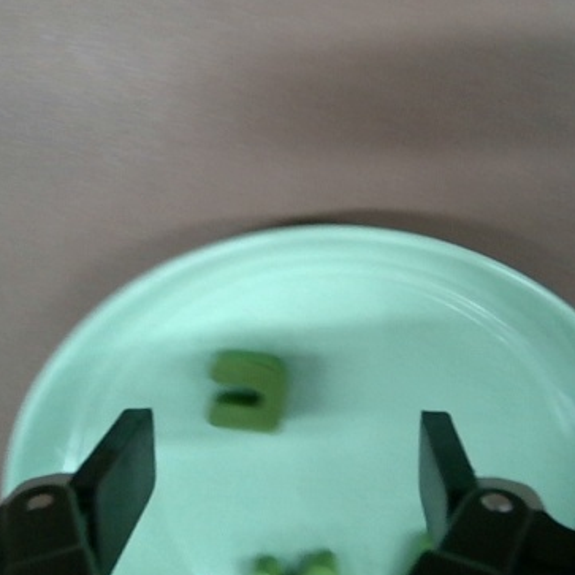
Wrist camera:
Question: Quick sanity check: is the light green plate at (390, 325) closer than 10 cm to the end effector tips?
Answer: Yes.

